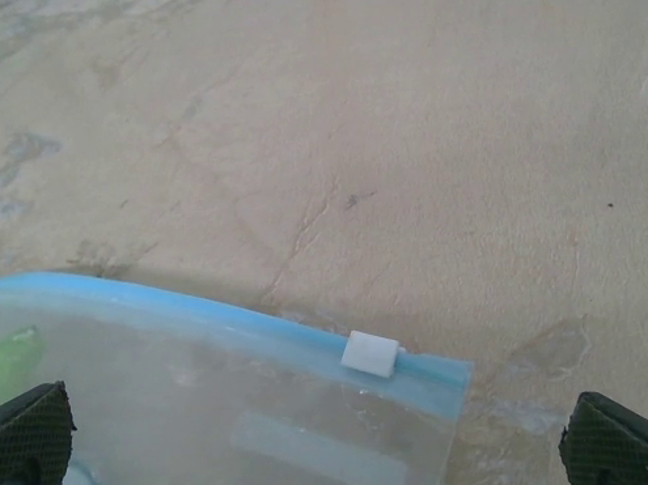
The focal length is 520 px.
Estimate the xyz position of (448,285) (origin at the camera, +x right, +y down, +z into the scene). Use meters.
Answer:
(0.042, 0.014, 0.173)

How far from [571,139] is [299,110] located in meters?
0.116

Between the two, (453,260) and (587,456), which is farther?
(453,260)

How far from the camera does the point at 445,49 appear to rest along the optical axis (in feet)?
0.829

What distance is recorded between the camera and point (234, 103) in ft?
0.811

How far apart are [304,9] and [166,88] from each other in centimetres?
9.2

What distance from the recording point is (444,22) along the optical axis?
0.266 m

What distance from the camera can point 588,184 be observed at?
19.2 cm

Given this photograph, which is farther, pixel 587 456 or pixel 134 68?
pixel 134 68

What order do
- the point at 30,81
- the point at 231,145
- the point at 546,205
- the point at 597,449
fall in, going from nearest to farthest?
the point at 597,449 < the point at 546,205 < the point at 231,145 < the point at 30,81

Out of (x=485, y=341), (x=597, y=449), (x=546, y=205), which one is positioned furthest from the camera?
(x=546, y=205)

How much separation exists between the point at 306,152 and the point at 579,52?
0.135 meters

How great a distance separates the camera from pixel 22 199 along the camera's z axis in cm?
22.6

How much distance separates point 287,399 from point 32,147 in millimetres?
186

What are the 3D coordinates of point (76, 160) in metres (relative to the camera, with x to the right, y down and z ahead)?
(-0.115, -0.038, 0.237)

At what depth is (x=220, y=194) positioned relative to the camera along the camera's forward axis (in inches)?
8.35

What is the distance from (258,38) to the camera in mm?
279

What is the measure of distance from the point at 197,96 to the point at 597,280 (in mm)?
195

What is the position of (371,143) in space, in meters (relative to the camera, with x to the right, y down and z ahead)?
(0.020, -0.042, 0.219)

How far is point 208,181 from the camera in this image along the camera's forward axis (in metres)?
0.218

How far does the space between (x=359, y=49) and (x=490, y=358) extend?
173mm

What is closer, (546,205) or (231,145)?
(546,205)

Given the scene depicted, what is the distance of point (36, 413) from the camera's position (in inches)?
3.34
